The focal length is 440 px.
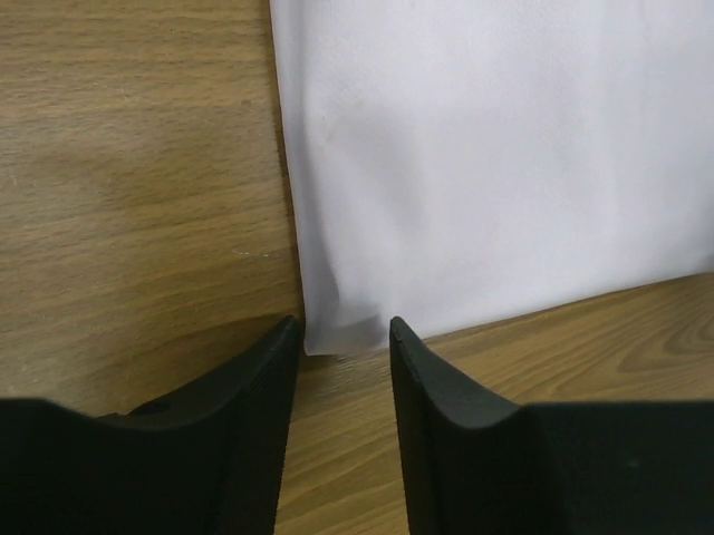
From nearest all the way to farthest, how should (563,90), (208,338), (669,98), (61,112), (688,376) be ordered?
(61,112) < (208,338) < (563,90) < (669,98) < (688,376)

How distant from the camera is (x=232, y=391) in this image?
0.09 meters

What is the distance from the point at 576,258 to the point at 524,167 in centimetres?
4.9

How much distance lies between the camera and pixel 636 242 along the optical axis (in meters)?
0.20

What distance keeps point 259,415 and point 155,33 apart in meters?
0.11

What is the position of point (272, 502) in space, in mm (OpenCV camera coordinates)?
(-21, 56, 106)

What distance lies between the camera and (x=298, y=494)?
0.17m

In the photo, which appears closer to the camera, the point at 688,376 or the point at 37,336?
the point at 37,336

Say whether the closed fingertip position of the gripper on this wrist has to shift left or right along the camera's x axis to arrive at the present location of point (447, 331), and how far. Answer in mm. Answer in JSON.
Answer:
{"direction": "right", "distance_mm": 41}

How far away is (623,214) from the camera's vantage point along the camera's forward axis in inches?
7.65

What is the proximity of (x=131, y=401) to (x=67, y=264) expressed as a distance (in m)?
0.05

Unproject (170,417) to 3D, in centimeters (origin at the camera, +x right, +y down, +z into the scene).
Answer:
(-3.0, 2.3, 6.8)

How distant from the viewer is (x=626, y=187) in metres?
0.19

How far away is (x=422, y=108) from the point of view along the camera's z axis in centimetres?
14.9

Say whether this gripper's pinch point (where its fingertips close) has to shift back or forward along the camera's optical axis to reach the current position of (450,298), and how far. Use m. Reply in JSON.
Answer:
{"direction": "forward", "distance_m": 0.019}

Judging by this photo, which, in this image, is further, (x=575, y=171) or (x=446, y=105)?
(x=575, y=171)

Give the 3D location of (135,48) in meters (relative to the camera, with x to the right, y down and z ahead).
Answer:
(-0.063, -0.063, 0.121)

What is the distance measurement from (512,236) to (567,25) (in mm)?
85

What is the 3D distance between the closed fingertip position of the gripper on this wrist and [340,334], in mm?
7

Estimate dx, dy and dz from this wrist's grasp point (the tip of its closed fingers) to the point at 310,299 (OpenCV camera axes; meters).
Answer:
(-0.011, -0.010, 0.002)

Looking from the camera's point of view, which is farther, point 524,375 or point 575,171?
point 524,375

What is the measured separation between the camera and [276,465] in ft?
0.36

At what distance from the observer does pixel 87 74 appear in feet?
0.39

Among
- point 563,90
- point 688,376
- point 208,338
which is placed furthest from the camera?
point 688,376

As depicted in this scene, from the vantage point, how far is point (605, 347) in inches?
8.63

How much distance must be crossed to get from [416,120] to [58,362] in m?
0.14

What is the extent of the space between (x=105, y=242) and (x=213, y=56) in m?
0.06
